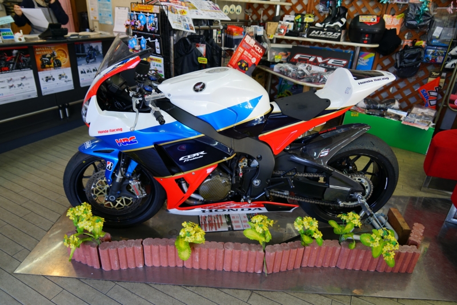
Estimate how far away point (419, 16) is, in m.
3.202
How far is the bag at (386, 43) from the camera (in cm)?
350.6
